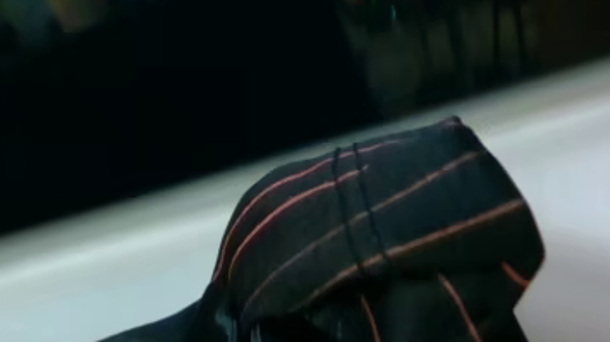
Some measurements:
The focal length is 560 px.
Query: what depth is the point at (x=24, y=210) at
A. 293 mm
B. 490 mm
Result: B
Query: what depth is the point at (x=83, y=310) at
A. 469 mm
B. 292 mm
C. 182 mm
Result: A
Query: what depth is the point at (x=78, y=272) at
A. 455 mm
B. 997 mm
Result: A
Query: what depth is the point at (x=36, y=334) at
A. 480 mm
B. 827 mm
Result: A
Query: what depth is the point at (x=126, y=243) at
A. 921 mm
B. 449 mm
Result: B
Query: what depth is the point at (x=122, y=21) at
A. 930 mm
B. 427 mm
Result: B
